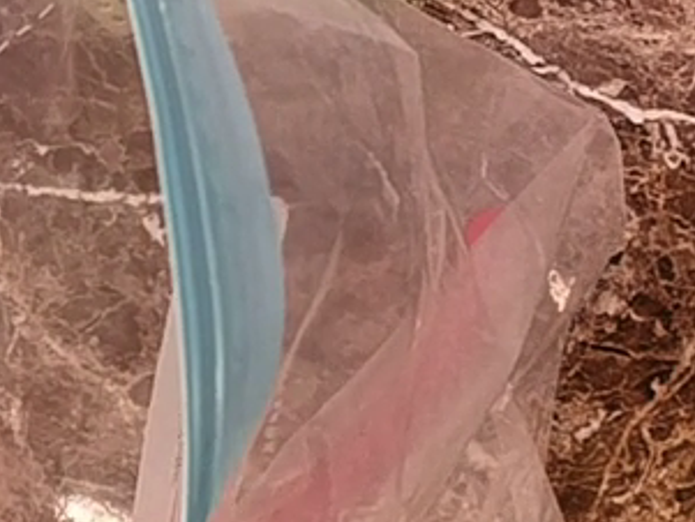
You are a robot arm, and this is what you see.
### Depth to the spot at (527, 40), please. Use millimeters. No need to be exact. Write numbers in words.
three hundred fifty-seven millimetres

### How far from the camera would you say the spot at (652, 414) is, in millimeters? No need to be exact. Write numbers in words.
three hundred millimetres

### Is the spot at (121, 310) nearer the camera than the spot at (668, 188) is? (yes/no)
no

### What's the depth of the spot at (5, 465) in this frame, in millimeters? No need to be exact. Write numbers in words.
three hundred seventy millimetres

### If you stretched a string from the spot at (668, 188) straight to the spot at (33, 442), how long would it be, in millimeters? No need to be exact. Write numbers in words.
three hundred twenty-one millimetres

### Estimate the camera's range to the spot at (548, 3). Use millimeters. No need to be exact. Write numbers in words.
three hundred fifty-eight millimetres

